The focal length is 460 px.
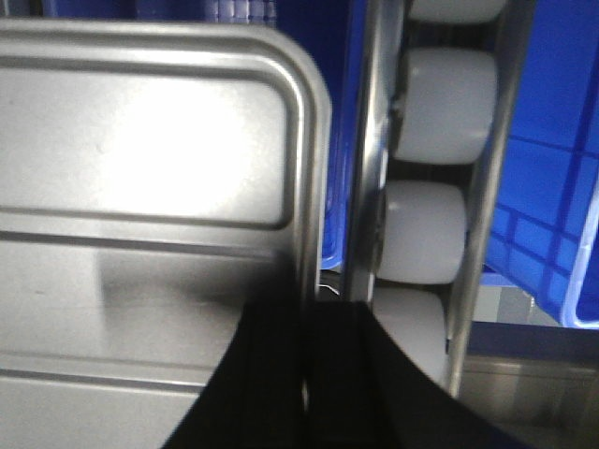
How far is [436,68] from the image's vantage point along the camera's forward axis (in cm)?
13.0

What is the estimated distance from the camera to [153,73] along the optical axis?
0.348ft

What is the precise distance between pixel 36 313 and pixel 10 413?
0.117ft

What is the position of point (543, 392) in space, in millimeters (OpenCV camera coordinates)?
(107, 81, 204)

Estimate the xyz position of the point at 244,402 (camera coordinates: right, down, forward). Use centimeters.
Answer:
(-0.9, 3.1, 7.5)

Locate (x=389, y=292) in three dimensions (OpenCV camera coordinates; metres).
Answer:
(0.031, 0.029, 0.161)

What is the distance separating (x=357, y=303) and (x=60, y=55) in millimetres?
90

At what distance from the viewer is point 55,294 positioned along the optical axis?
0.14 metres

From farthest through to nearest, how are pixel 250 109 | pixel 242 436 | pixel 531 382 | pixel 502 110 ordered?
pixel 531 382
pixel 502 110
pixel 250 109
pixel 242 436

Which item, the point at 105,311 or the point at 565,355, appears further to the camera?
the point at 565,355

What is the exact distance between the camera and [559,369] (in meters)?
0.20

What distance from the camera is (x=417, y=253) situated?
14.3 cm

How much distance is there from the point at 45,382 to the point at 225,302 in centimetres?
7.0

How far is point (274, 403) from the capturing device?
0.07m

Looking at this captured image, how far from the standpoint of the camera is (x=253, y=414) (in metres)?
0.07

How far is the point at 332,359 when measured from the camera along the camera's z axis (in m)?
0.09

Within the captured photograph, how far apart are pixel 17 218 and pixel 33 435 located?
0.238 feet

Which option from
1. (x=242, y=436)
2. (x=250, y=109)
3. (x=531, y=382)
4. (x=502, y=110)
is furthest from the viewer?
(x=531, y=382)

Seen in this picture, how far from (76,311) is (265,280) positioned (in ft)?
0.21

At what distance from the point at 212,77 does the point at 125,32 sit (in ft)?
0.07

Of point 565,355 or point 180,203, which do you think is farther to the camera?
point 565,355

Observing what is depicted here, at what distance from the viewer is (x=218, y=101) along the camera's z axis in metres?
0.11

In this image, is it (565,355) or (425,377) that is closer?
(425,377)
